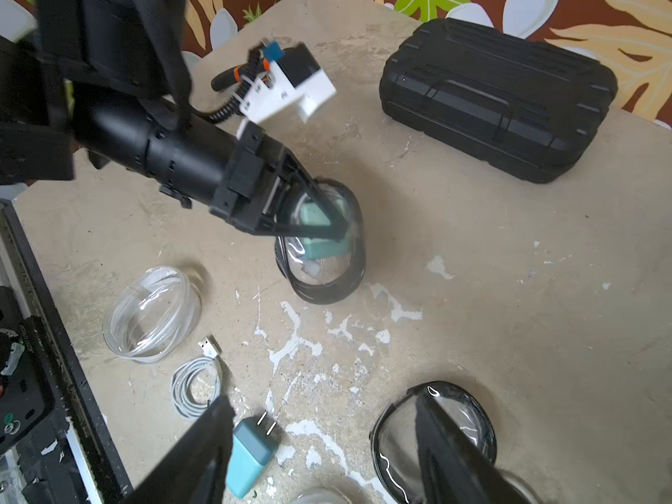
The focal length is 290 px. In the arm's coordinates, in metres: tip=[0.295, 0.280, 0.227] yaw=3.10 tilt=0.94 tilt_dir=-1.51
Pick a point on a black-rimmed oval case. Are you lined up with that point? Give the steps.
Black-rimmed oval case: pixel (323, 256)
Going straight down, the gripper lands at: (351, 408)
Gap right in the image ~ -0.016 m
Gap up in the image ~ 0.108 m
Image right, in the arm's axes = (cos(yaw), sin(yaw)) = (cos(3.10), sin(3.10)) = (-0.999, 0.042)
Image up, in the arm's axes = (-sin(yaw), cos(yaw)) = (-0.042, -0.999)
Move = gap right * image right + gap up * image up = -0.016 * (-0.999, 0.042) + 0.108 * (-0.042, -0.999) = (0.011, -0.109) m
New position = tip + move = (0.295, 0.280) + (0.011, -0.109) = (0.306, 0.171) m
Length of the move = sqrt(0.011**2 + (-0.109)**2) = 0.110 m
Lined up (within 0.02 m)? 0.110 >= 0.02, so no
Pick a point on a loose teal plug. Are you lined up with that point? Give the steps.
Loose teal plug: pixel (249, 455)
Going straight down, the gripper lands at: (351, 408)
Gap right in the image ~ -0.093 m
Gap up in the image ~ -0.037 m
Image right, in the arm's axes = (cos(yaw), sin(yaw)) = (cos(3.10), sin(3.10)) = (-0.999, 0.042)
Image up, in the arm's axes = (-sin(yaw), cos(yaw)) = (-0.042, -0.999)
Move = gap right * image right + gap up * image up = -0.093 * (-0.999, 0.042) + (-0.037) * (-0.042, -0.999) = (0.094, 0.033) m
New position = tip + move = (0.295, 0.280) + (0.094, 0.033) = (0.389, 0.313) m
Length of the move = sqrt(0.094**2 + 0.033**2) = 0.100 m
Lined up (within 0.02 m)? 0.100 >= 0.02, so no
